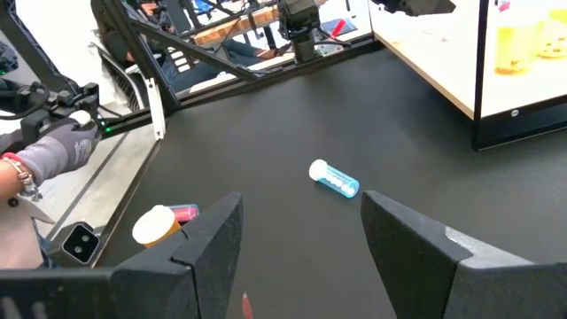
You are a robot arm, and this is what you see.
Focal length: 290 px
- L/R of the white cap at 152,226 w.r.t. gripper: left
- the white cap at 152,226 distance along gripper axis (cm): 17.0
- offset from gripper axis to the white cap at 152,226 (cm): left by 15.3, then down by 12.6
